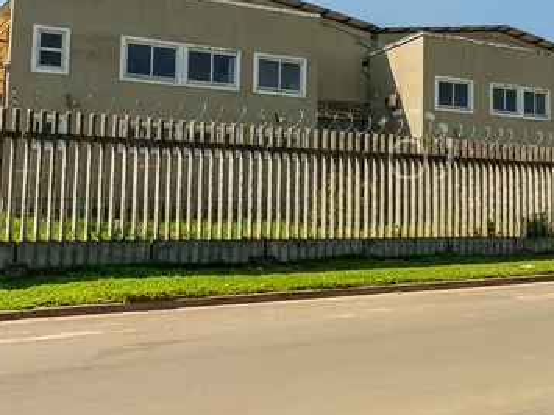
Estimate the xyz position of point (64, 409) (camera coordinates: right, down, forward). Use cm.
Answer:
(-142, 138, 563)

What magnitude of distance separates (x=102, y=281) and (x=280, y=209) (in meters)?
3.44

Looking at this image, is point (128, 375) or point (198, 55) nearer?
point (128, 375)

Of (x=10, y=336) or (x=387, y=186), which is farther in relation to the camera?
(x=387, y=186)

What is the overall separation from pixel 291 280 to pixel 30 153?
4318mm

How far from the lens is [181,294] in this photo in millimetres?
10528

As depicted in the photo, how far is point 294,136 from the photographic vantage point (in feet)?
44.4

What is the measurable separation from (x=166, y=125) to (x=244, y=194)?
1.72m

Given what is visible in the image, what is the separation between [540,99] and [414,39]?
18.8 ft

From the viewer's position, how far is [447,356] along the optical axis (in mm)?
6821

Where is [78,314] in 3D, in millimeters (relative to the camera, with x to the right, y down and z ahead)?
(-2352, 1279, 9844)

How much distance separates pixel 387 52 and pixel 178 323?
64.5ft

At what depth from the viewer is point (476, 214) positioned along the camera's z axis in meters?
15.1

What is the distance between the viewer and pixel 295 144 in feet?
44.3

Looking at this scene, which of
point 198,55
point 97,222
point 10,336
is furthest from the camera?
point 198,55

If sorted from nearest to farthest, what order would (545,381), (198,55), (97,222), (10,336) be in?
(545,381)
(10,336)
(97,222)
(198,55)

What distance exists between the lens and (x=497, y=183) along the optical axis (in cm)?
1542

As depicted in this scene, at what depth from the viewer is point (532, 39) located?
28.0 meters

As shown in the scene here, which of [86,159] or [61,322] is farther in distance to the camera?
[86,159]

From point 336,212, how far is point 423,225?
6.51ft

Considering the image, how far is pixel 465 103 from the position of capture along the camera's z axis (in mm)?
25259

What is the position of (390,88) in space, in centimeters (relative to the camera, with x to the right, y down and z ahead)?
(409, -430, 2627)

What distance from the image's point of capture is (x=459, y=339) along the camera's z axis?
7.61 meters
